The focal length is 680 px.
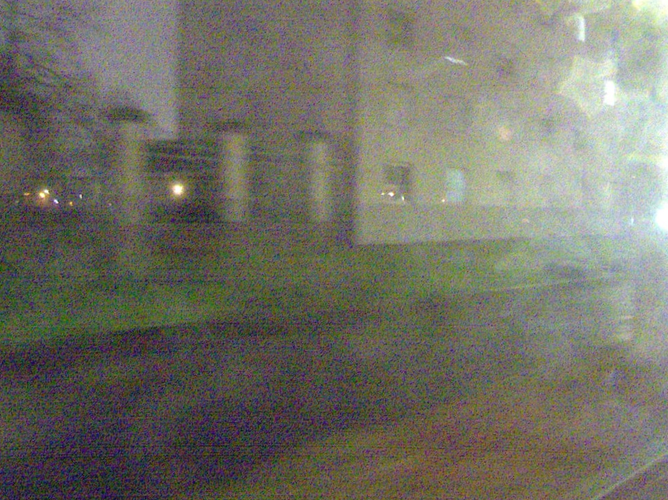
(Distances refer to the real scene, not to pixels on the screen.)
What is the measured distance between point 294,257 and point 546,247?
1100 centimetres

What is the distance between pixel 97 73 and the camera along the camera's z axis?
34.5 meters

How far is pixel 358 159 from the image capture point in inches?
899

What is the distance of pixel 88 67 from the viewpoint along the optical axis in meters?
35.7

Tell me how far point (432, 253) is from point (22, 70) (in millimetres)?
24407

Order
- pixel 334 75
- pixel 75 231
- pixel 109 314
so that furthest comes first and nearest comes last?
pixel 334 75
pixel 75 231
pixel 109 314

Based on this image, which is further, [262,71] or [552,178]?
[552,178]

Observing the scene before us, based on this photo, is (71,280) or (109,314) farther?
(71,280)

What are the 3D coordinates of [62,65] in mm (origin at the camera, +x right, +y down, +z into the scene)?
(-14882, -9752, 35152)

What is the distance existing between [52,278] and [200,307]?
153 inches

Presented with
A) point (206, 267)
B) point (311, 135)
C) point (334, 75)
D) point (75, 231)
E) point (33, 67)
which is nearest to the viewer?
point (206, 267)

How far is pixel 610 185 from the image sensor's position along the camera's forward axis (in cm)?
3790

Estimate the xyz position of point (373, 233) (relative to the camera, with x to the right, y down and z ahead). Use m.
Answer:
(1.29, -0.53, 23.53)

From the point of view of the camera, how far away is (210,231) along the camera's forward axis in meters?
18.1

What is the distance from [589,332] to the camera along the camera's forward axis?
8.51 meters

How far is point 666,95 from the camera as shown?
6397 mm

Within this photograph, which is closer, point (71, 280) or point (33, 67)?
point (71, 280)

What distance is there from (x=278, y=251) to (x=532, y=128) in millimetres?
17587

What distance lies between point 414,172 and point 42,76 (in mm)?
19128

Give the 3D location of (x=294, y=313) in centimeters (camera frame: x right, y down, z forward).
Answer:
(-48, 72, 801)

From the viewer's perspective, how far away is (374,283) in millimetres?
12146

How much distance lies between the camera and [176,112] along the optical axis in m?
29.5

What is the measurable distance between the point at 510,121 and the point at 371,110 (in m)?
9.60
